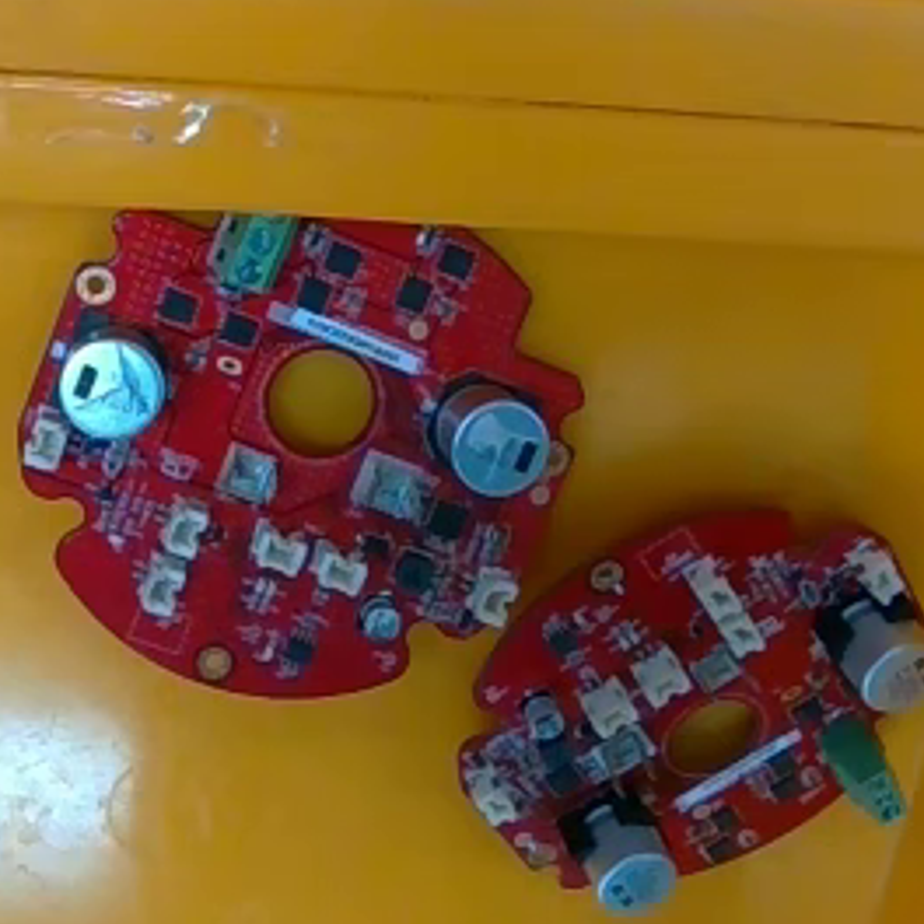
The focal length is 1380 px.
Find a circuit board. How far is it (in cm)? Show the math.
Position in the image: (159, 379)
Edge pixels: (23, 435), (557, 479)
Apparent size = √((557 - 23)² + (479 - 435)²) = 536 px
Physical size ≈ 9.1 cm
Distance from the camera = focal length · physical size / apparent size = 1380 · 9.1 / 536 = 23.4 cm
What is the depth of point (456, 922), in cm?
28.6
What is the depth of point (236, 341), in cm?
22.4
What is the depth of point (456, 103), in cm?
16.0
